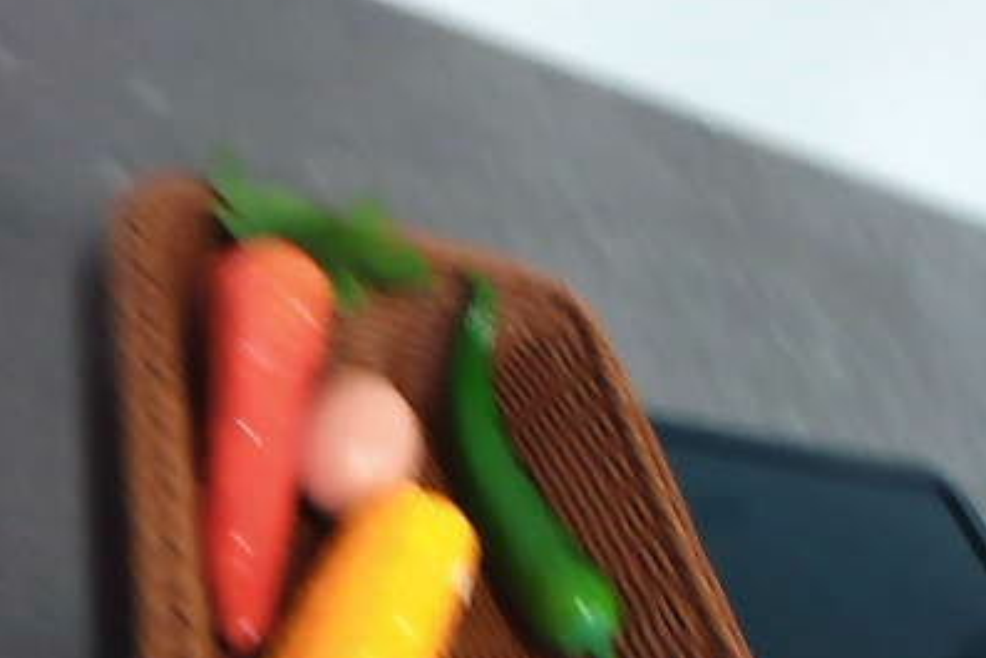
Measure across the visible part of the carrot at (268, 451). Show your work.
True size ≈ 13.3 cm
Endpoints: (265, 637), (272, 240)
Apparent size = sqrt((272 - 265)^2 + (637 - 240)^2) = 397 px
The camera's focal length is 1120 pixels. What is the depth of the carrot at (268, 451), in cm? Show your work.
Distance from the camera = focal length * true size / apparent size = 1120 * 13.3 / 397 = 37.5 cm
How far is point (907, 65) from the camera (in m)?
0.869
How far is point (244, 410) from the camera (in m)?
0.355
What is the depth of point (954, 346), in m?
0.802
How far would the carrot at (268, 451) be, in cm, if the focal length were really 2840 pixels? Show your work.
Distance from the camera = focal length * true size / apparent size = 2840 * 13.3 / 397 = 95.1 cm
